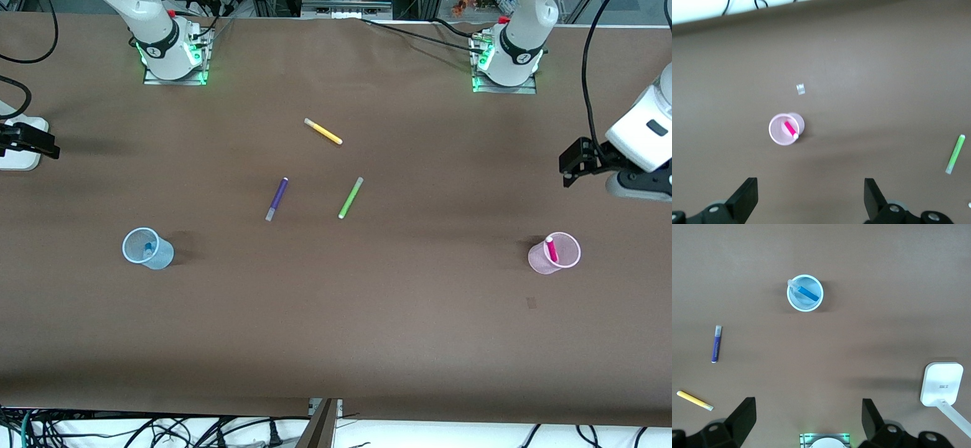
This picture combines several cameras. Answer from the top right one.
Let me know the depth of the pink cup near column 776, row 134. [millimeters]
The pink cup near column 776, row 134 sits 557 mm from the camera.
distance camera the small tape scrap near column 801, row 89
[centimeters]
The distance from the camera to the small tape scrap near column 801, row 89 is 60.5 cm.
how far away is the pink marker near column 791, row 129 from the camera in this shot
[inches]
In camera coordinates, the pink marker near column 791, row 129 has a depth of 21.6 in.
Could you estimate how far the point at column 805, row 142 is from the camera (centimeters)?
Seen from the camera, the point at column 805, row 142 lies at a depth of 61.9 cm.
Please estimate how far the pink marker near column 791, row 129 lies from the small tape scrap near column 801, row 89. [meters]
The real-world distance between the pink marker near column 791, row 129 and the small tape scrap near column 801, row 89 is approximately 0.144 m.
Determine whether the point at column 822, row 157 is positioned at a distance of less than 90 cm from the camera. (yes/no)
Yes.
